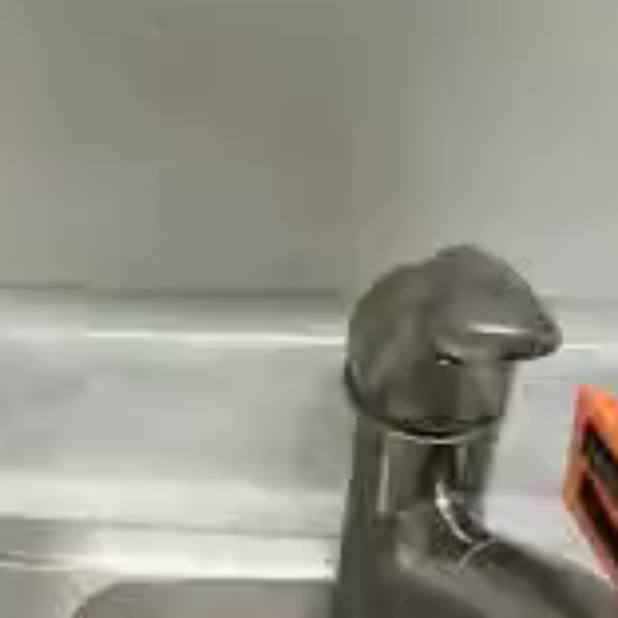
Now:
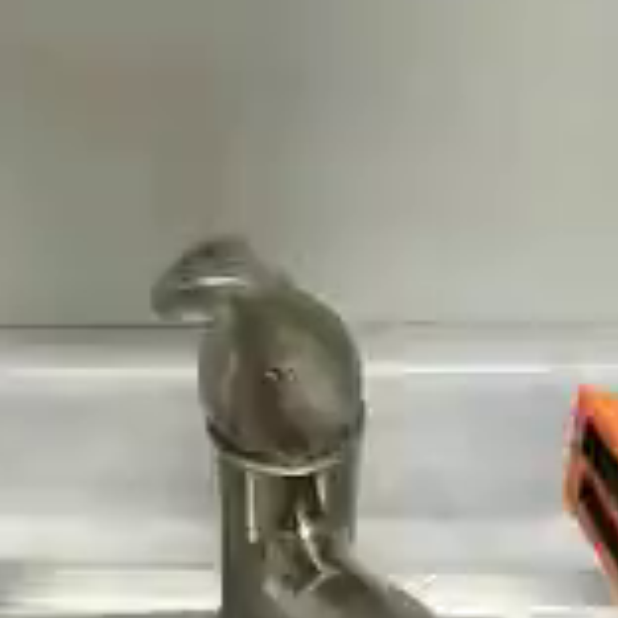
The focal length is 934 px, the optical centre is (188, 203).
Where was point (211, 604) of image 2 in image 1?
[326, 572]
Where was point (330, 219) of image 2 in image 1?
[453, 191]
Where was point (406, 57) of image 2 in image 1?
[547, 25]
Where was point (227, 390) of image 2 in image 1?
[389, 356]
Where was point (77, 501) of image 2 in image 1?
[176, 465]
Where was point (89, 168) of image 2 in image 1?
[211, 131]
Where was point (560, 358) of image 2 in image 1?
out of view
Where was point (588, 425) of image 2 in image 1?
on the gripper
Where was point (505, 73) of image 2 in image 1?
out of view
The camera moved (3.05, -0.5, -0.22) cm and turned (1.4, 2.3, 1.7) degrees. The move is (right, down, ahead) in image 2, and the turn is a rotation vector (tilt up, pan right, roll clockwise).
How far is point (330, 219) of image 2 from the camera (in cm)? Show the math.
In image 1: (453, 191)
Lens distortion: small
With the camera's turn undone = (453, 191) rotated by (-1.4, -2.3, -1.7) degrees = (413, 207)
Shift in x = 413 - 330 = 83 px
Pixels from centre = 413 - 188 = 225 px
Depth = (focal length · move right - pixels from centre · move ahead) / shift = (934 · 3.05 - 225 · (-0.22)) / 83 = (2848.7 - (-49.5)) / 83 = 2898.2 / 83 = 34.9 cm
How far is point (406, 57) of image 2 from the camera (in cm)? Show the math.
In image 1: (547, 25)
Lens distortion: small
With the camera's turn undone = (547, 25) rotated by (-1.4, -2.3, -1.7) degrees = (498, 41)
Shift in x = 498 - 406 = 92 px
Pixels from centre = 498 - 188 = 310 px
Depth = (focal length · move right - pixels from centre · move ahead) / shift = (934 · 3.05 - 310 · (-0.22)) / 92 = (2848.7 - (-68.2)) / 92 = 2916.9 / 92 = 31.7 cm
